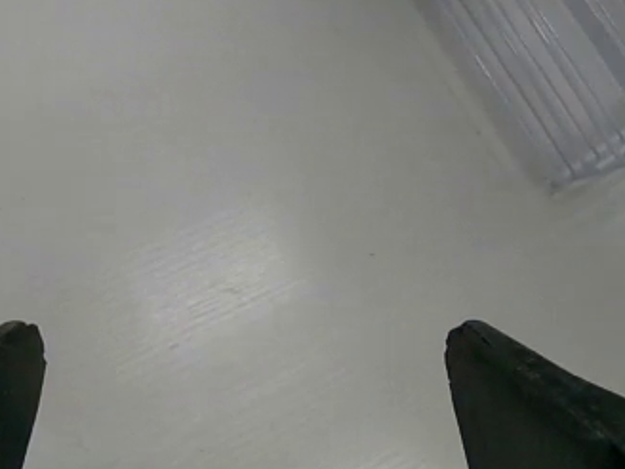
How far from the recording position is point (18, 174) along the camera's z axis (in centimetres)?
34.9

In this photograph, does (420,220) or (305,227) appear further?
(420,220)

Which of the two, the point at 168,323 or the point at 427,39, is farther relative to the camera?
the point at 427,39

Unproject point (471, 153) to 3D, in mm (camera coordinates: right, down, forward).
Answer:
(99, -51, 474)

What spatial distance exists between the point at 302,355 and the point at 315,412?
29mm

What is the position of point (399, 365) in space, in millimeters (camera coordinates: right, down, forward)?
(46, 70, 402)

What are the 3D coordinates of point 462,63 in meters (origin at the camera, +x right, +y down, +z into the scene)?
(0.097, -0.111, 0.495)

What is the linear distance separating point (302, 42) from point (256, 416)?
22.1 cm

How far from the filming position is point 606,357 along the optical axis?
465 mm

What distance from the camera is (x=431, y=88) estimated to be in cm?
47.8

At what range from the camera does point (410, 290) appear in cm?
42.1

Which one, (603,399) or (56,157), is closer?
(603,399)

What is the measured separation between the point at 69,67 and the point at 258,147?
107mm

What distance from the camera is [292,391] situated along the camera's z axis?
1.219 ft

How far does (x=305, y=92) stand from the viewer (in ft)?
1.428

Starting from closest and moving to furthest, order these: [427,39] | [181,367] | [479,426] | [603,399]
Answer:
[603,399] < [479,426] < [181,367] < [427,39]

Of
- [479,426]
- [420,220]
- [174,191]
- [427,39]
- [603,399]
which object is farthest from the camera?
[427,39]

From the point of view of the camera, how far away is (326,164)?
42.5cm

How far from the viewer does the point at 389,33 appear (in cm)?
47.8

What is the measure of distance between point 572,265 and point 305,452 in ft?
0.722

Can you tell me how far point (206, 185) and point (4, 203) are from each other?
101 mm

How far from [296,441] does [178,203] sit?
0.436 ft

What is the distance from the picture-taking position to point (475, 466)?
13.2 centimetres
